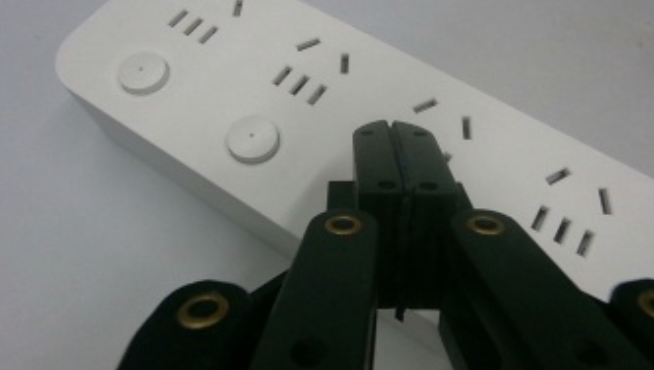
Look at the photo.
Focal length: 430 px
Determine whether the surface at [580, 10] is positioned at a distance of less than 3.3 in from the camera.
No
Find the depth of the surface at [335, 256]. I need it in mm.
69 mm
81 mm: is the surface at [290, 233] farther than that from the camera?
Yes
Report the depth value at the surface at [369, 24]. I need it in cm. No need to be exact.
18 cm
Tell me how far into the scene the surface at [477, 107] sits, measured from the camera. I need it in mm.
124 mm
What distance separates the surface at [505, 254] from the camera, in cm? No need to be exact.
7 cm
